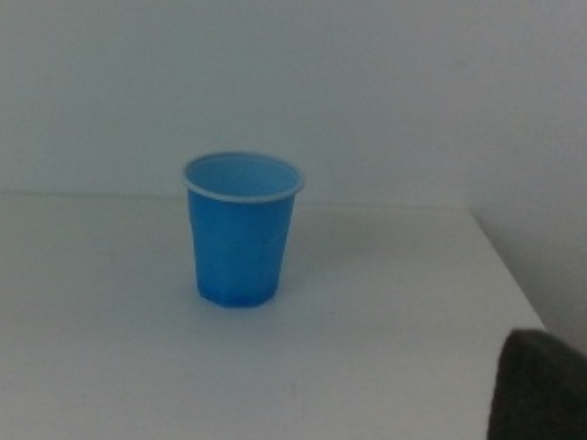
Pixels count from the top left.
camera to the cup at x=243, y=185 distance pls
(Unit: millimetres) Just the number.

529

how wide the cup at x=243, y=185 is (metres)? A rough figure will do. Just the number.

0.05

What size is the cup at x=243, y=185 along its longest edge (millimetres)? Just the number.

94

